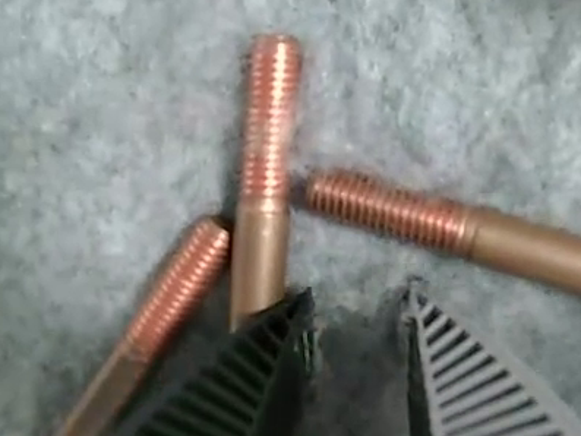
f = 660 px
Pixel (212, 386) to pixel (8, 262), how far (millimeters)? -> Best guess: 59 mm.
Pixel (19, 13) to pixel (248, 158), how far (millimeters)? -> Best guess: 52 mm.
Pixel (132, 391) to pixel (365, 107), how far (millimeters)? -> Best guess: 68 mm.
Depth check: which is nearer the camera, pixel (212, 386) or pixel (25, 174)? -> Pretty sure it's pixel (212, 386).
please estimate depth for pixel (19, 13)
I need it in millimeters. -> I'd say 126 mm.
